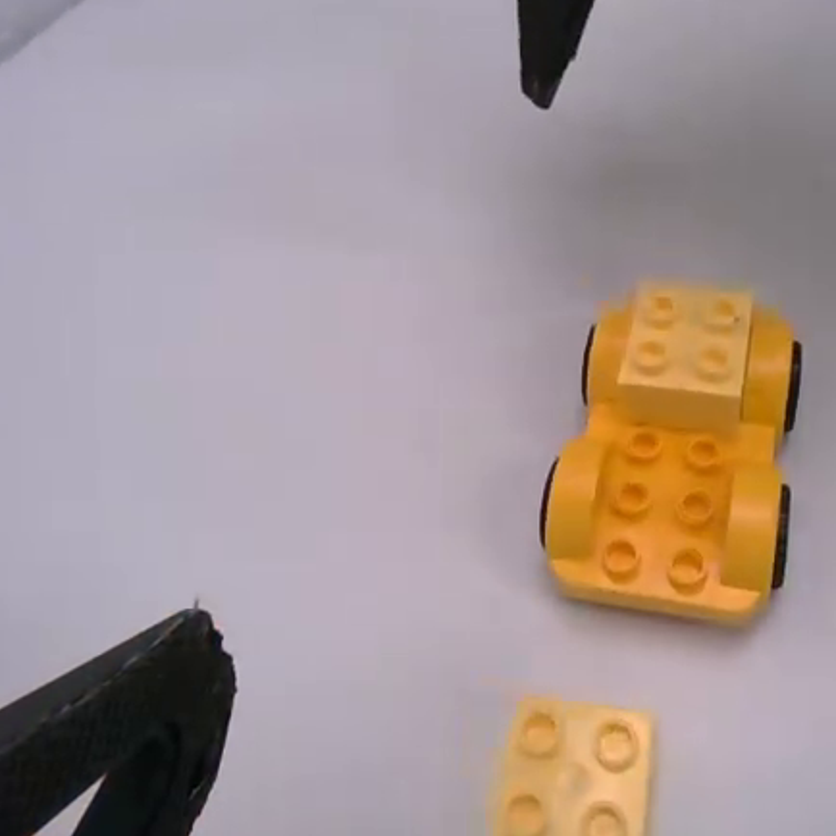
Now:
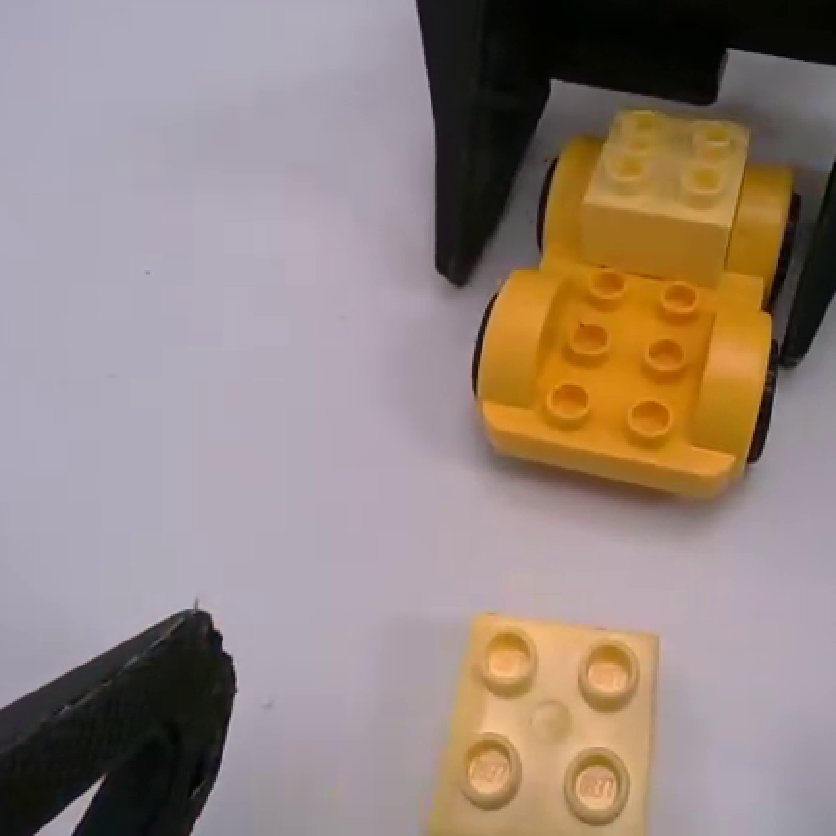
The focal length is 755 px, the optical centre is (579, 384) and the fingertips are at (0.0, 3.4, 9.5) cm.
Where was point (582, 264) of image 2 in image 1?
[622, 425]
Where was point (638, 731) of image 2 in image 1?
[637, 788]
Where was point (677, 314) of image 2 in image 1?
[702, 468]
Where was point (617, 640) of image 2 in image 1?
[623, 718]
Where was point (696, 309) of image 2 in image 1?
[718, 462]
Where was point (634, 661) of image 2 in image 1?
[635, 733]
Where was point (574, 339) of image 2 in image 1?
[621, 497]
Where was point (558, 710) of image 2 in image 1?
[577, 771]
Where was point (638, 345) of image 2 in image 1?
[673, 499]
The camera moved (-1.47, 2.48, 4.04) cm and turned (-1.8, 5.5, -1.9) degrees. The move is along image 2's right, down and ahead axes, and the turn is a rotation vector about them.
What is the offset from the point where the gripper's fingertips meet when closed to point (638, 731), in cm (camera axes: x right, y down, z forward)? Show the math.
Same point in image 1: (637, 788)
Lens distortion: small
With the camera's turn undone = (637, 788) rotated by (1.8, -5.5, 1.9) degrees = (551, 758)
Disparity in x = 551 - 638 = -87 px
Pixels from centre = 551 - 579 = -28 px
Depth = (focal length * move right - pixels from centre * move ahead) / disparity = (755 * (-1.47) - (-28) * 4.04) / (-87) = (-1109.85 - (-113.12)) / (-87) = -996.73 / (-87) = 11.5 cm
Right of the camera = (x - centre x) * depth / focal length = (638 - 579) * 11.5 / 755 = 0.9 cm
Down from the camera = (y - centre y) * depth / focal length = (731 - 384) * 11.5 / 755 = 5.3 cm
From the fingertips = (right, down, depth) - fingertips = (0.9, 5.3, 11.5) - (0.0, 3.4, 9.5) = (0.9, 1.9, 2.0) cm
Between the fingers? no
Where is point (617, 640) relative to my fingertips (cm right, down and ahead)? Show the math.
Same point in image 1: (623, 718)
Lens distortion: small
With the camera's turn undone = (623, 718) rotated by (1.8, -5.5, 1.9) degrees = (540, 690)
Disparity in x = 540 - 617 = -77 px
Pixels from centre = 540 - 579 = -39 px
Depth = (focal length * move right - pixels from centre * move ahead) / disparity = (755 * (-1.47) - (-39) * 4.04) / (-77) = (-1109.85 - (-157.56)) / (-77) = -952.29 / (-77) = 12.4 cm
Right of the camera = (x - centre x) * depth / focal length = (617 - 579) * 12.4 / 755 = 0.6 cm
Down from the camera = (y - centre y) * depth / focal length = (640 - 384) * 12.4 / 755 = 4.2 cm
From the fingertips = (right, down, depth) - fingertips = (0.6, 4.2, 12.4) - (0.0, 3.4, 9.5) = (0.6, 0.8, 2.9) cm
Between the fingers? no
